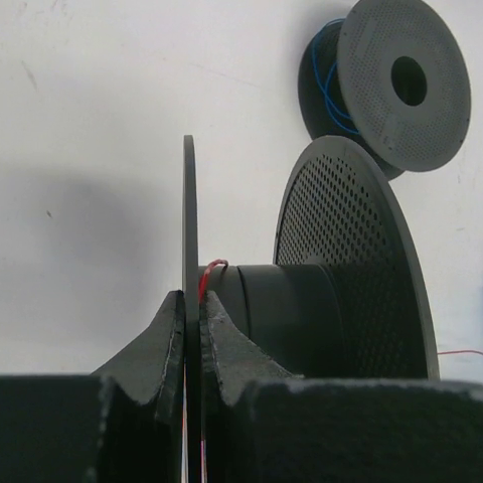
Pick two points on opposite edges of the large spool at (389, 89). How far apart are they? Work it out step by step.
Real span ≈ 20.3 cm
Edges: (298, 89), (469, 89)
Apparent span = 469 − 298 = 171 px
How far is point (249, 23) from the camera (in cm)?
46.8
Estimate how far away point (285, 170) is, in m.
0.473
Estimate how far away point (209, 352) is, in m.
0.088
